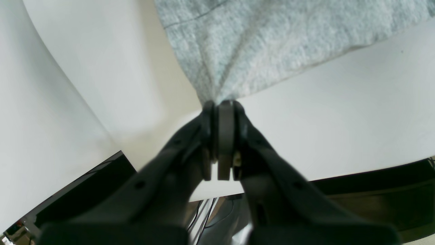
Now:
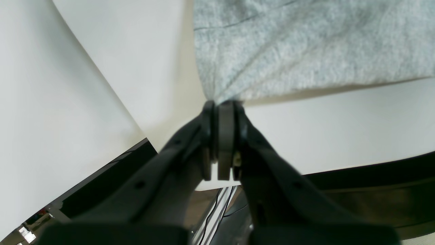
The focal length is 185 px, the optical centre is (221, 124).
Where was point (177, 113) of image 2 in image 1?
[153, 126]
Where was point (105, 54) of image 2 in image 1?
[77, 64]
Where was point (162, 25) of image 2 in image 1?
[136, 38]
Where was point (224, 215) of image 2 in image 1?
[206, 227]
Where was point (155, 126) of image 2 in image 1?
[130, 138]
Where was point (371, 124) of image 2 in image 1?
[337, 140]
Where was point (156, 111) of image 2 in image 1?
[131, 123]
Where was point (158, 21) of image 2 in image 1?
[132, 34]
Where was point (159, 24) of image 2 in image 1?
[133, 37]
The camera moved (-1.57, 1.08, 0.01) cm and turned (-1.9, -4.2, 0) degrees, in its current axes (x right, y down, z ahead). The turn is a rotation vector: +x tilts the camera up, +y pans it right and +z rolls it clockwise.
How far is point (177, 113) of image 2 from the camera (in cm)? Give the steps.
In image 1: (153, 126)
Lens distortion: small
Corrected for the turn = (153, 126) rotated by (1.9, 4.2, 0) degrees = (168, 120)
Disparity in x = 168 - 177 = -9 px, too small to triangulate
Depth ≈ 30.1 cm
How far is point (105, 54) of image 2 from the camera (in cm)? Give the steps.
In image 1: (77, 64)
Lens distortion: small
Corrected for the turn = (77, 64) rotated by (1.9, 4.2, 0) degrees = (96, 60)
Disparity in x = 96 - 105 = -9 px, too small to triangulate
Depth ≈ 31.0 cm
